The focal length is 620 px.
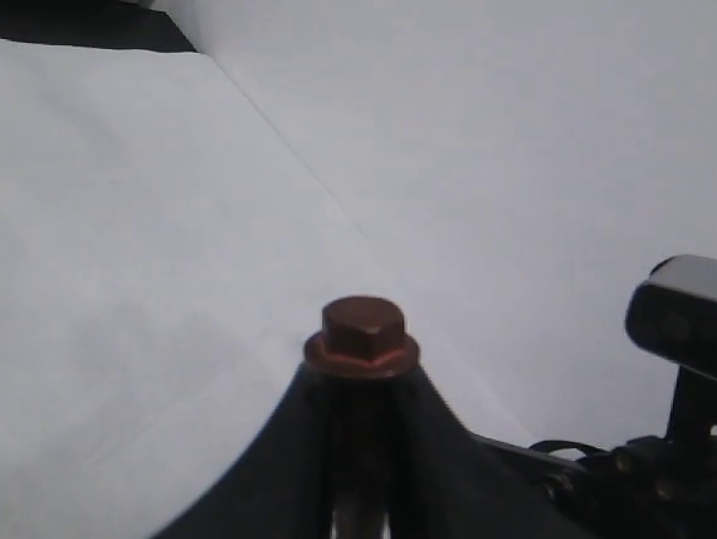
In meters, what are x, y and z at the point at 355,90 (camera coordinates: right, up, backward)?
(-0.003, 0.170, -0.580)

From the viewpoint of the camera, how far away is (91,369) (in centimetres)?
34.3

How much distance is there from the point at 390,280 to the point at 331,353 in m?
0.524

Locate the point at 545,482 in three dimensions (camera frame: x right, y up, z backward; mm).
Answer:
(50, -57, -173)

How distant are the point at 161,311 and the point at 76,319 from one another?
0.187 feet

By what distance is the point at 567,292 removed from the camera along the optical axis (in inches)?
21.94

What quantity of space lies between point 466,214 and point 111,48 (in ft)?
1.137

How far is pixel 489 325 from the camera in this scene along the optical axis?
0.598 m

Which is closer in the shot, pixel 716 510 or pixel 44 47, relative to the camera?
pixel 716 510

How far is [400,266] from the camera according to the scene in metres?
0.618

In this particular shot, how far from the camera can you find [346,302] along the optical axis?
10.9 cm

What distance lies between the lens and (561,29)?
492mm

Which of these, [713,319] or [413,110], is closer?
[713,319]

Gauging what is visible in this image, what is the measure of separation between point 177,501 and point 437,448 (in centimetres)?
28.8

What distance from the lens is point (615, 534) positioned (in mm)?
175

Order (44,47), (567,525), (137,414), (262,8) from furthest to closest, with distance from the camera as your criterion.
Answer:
(262,8) > (44,47) > (137,414) > (567,525)

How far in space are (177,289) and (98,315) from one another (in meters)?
0.064

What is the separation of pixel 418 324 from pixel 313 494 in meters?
0.529

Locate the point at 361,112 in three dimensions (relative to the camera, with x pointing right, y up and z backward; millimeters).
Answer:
(3, 149, -584)

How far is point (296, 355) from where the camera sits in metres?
0.466

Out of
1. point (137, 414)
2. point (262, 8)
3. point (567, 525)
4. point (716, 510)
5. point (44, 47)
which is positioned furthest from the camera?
point (262, 8)

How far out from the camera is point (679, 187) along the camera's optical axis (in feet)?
1.621

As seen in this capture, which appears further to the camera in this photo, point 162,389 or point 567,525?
point 162,389
